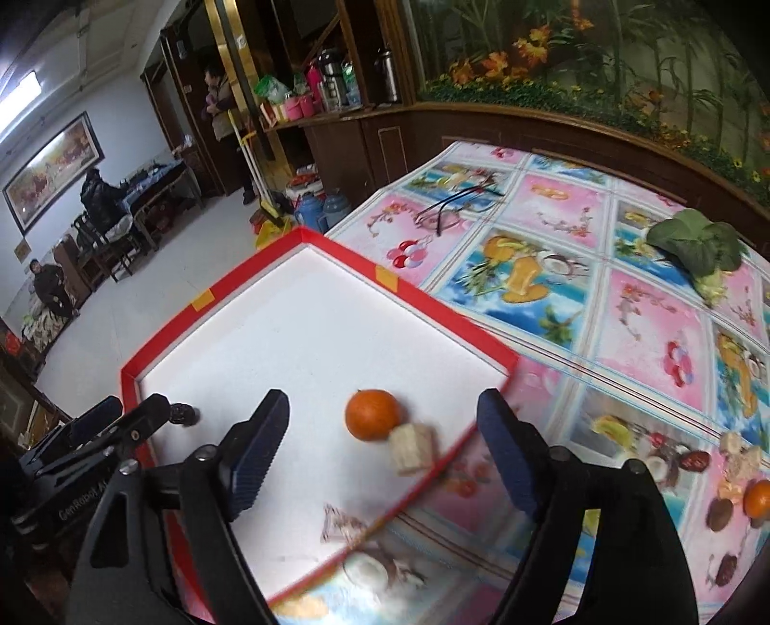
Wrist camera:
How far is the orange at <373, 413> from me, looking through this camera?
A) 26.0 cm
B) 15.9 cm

B)

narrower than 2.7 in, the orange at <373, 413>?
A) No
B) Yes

B)

